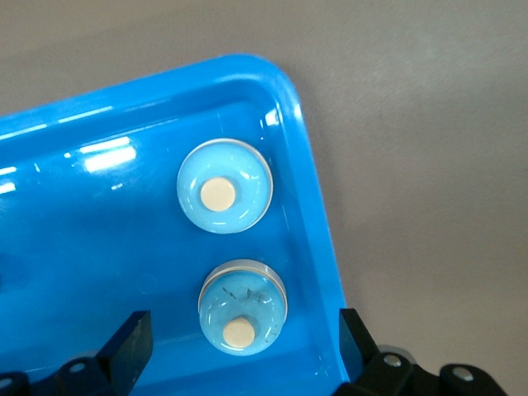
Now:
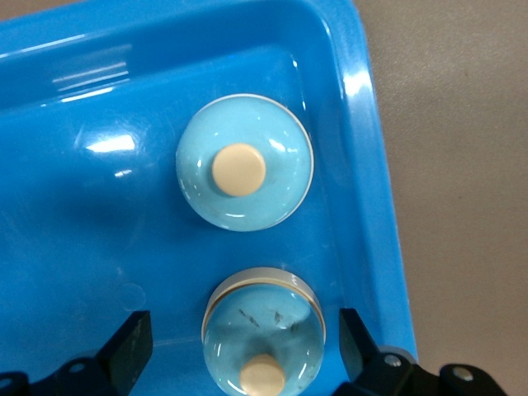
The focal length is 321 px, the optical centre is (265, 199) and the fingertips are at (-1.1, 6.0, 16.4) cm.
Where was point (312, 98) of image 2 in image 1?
[268, 138]
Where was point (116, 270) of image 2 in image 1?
[134, 264]
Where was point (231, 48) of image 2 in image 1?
[210, 105]
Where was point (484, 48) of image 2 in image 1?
[393, 100]
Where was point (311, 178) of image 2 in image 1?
[271, 194]
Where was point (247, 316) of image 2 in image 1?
[228, 292]
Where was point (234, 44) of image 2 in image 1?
[212, 103]
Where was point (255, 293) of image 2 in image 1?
[233, 276]
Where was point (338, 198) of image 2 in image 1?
[291, 207]
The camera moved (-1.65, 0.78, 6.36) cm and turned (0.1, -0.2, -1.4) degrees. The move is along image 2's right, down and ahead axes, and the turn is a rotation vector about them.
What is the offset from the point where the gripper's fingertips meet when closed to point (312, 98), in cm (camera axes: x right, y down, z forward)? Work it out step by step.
Match in image 1: (268, 138)
Lens distortion: small
Without the rotation = (268, 138) rotated by (-0.1, 0.2, 1.4) degrees = (271, 139)
Parallax in x = 271 - 312 = -41 px
Pixels from centre = 271 - 265 = 6 px
Depth = (focal length * move right - pixels from centre * move ahead) / parallax = (321 * (-1.65) - 6 * 6.36) / (-41) = (-529.65 - 38.16) / (-41) = -567.81 / (-41) = 13.8 cm
Right of the camera = (x - centre x) * depth / focal length = (312 - 265) * 13.8 / 321 = 2.0 cm
Down from the camera = (y - centre y) * depth / focal length = (98 - 199) * 13.8 / 321 = -4.3 cm
From the fingertips = (right, down, depth) - fingertips = (2.0, -4.3, 13.8) - (-1.1, 6.0, 16.4) = (3.1, -10.3, -2.6) cm
Between the fingers? no
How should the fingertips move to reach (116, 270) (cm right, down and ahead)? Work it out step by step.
Match in image 1: (134, 264)
Lens distortion: small
Without the rotation = (134, 264) rotated by (-0.1, 0.2, 1.4) degrees = (134, 261)
Parallax in x = 134 - 116 = 18 px
Pixels from centre = 134 - 265 = -131 px
Depth = (focal length * move right - pixels from centre * move ahead) / parallax = (321 * (-1.65) - (-131) * 6.36) / 18 = (-529.65 - (-833.16)) / 18 = 303.51 / 18 = 16.9 cm
Right of the camera = (x - centre x) * depth / focal length = (116 - 265) * 16.9 / 321 = -7.8 cm
Down from the camera = (y - centre y) * depth / focal length = (270 - 199) * 16.9 / 321 = 3.7 cm
From the fingertips = (right, down, depth) - fingertips = (-7.8, 3.7, 16.9) - (-1.1, 6.0, 16.4) = (-6.7, -2.3, 0.5) cm
Between the fingers? no
